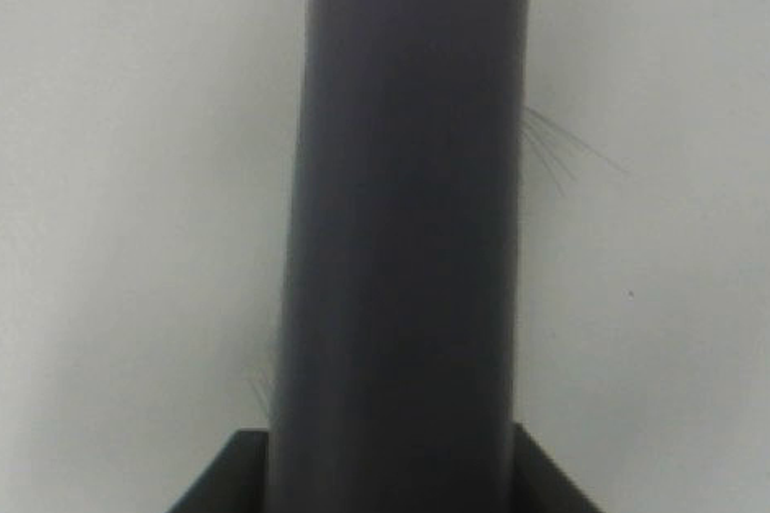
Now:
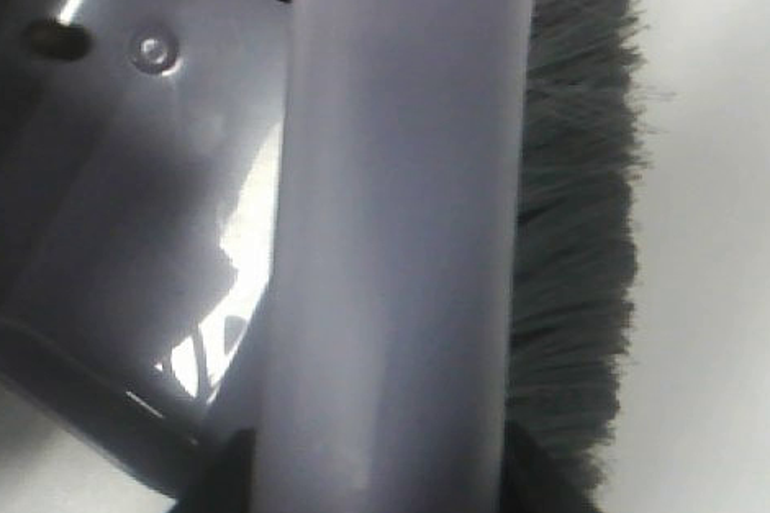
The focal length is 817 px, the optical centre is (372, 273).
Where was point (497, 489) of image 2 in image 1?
on the gripper
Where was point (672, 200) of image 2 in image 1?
out of view
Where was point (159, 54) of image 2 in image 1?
out of view
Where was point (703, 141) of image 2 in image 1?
out of view
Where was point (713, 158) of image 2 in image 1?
out of view
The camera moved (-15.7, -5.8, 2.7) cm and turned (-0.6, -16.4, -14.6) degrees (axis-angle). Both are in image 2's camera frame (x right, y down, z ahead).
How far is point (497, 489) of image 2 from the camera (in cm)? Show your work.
Match in image 1: it moves with the camera, so can't triangulate
Depth by eye ≈ 10.1 cm
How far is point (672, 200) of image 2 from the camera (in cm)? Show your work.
Match in image 1: out of view, so can't triangulate
Depth by eye ≈ 17.2 cm
